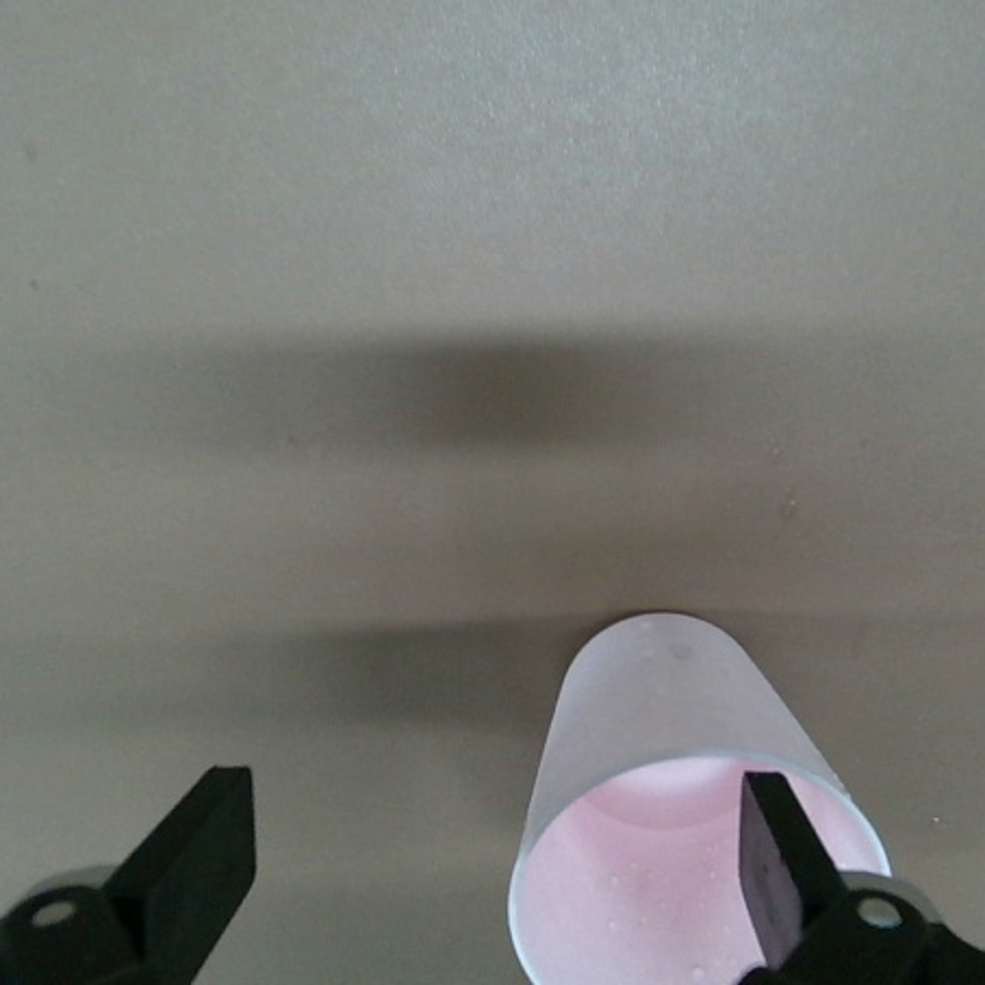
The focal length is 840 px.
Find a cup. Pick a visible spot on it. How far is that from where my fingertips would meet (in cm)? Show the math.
Where the fingertips would meet: pixel (500, 791), depth: about 16.4 cm
Cup: pixel (625, 897), depth: about 21.4 cm
Forward = object depth - fingertip depth = 21.4 - 16.4 = 5.0 cm
Right of the fingertips: about 2.9 cm
Down from the fingertips: about 4.6 cm
Straight-line distance = sqrt(forward^2 + right^2 + down^2) = sqrt(5.0^2 + 2.9^2 + 4.6^2) = 7.4 cm
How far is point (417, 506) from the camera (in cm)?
22.8
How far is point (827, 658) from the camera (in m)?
0.240
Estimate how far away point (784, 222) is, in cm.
20.6
